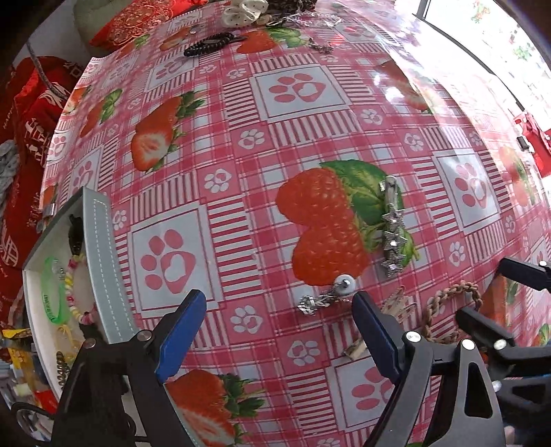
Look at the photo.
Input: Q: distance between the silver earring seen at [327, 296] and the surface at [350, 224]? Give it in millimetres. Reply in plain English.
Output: The estimated distance from the surface at [350, 224] to the silver earring seen at [327, 296] is 47mm.
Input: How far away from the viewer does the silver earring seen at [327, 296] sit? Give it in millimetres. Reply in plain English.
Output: The silver earring seen at [327, 296] lies at roughly 120mm from the camera.
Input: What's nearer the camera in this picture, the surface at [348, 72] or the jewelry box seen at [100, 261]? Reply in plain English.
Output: Of the surface at [348, 72] and the jewelry box seen at [100, 261], the camera is closer to the jewelry box seen at [100, 261].
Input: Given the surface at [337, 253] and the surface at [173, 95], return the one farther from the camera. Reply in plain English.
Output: Between the surface at [173, 95] and the surface at [337, 253], the one that lies farther from the camera is the surface at [173, 95].
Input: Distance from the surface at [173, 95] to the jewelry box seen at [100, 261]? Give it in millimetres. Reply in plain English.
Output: Between the jewelry box seen at [100, 261] and the surface at [173, 95], the distance is 176mm.
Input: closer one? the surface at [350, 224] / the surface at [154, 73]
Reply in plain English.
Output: Of the surface at [350, 224] and the surface at [154, 73], the shallower in depth is the surface at [350, 224].
